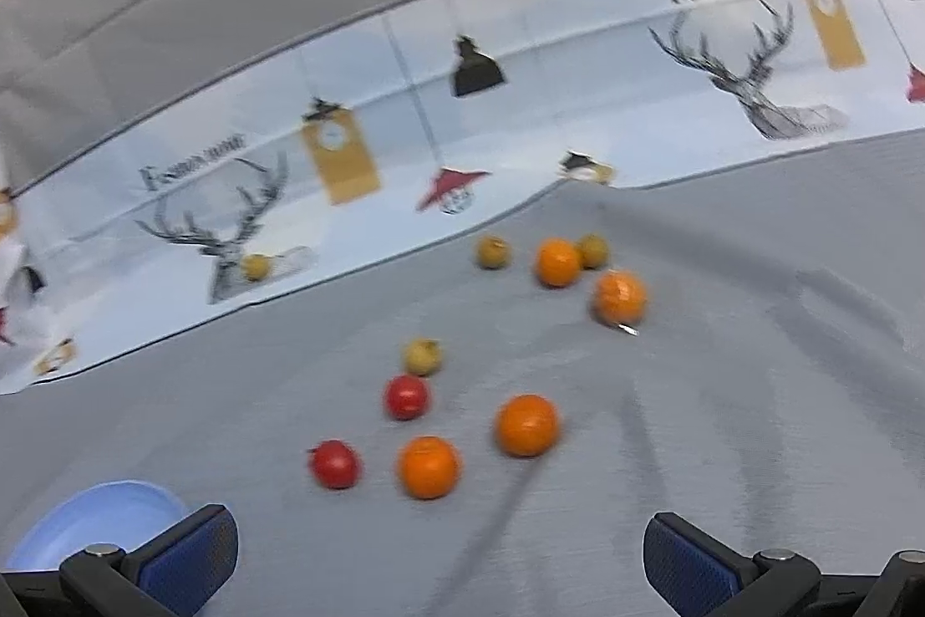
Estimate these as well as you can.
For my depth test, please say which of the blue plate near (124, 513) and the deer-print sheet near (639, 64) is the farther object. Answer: The deer-print sheet
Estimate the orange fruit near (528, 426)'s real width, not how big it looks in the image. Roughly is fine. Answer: 39 mm
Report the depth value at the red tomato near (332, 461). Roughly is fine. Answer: 391 mm
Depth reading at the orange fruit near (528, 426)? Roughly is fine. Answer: 365 mm
